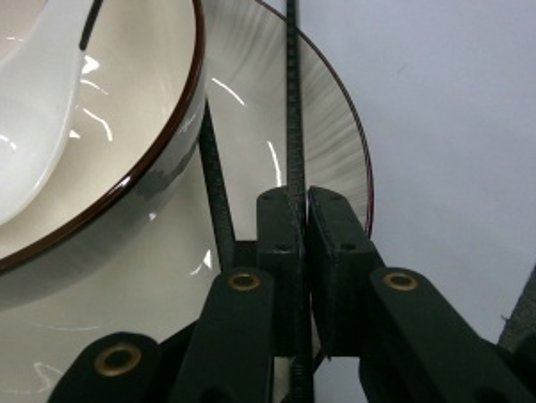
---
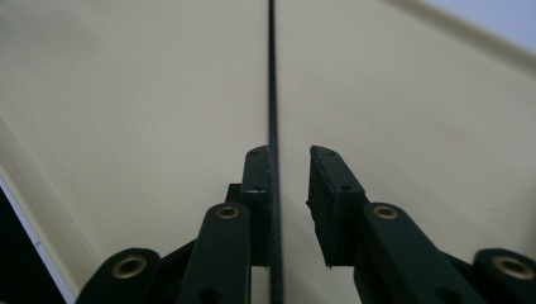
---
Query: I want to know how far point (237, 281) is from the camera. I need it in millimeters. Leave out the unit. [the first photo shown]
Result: 71
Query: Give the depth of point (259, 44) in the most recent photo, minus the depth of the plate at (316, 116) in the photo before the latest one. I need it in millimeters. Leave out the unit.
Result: 52
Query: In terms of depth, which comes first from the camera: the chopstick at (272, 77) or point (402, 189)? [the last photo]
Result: point (402, 189)
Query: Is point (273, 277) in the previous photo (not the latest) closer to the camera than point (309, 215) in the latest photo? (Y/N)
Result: Y.
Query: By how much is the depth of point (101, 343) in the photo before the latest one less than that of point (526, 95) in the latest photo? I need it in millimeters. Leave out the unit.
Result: 110
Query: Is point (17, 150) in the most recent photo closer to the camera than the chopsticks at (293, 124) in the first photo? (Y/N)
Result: N.
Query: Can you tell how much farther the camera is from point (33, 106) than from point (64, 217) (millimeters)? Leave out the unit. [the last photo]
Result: 34
